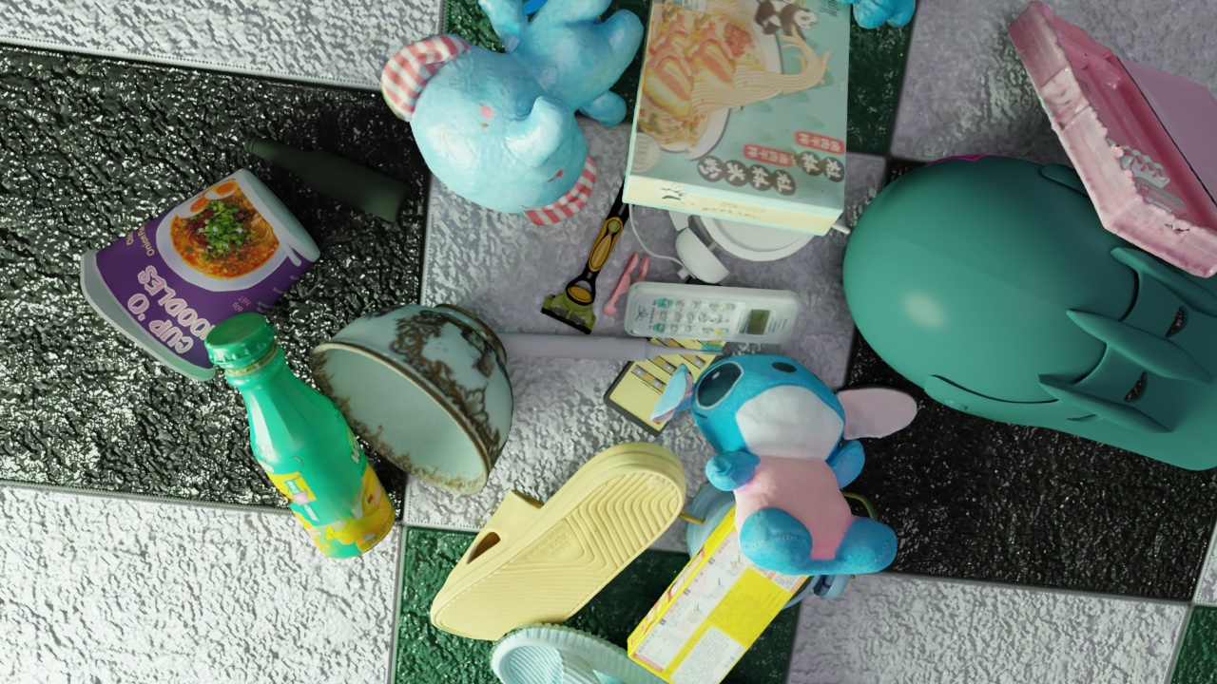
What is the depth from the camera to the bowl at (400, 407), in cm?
65.7
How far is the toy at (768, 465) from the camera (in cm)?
65.6
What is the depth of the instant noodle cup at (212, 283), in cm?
63.1
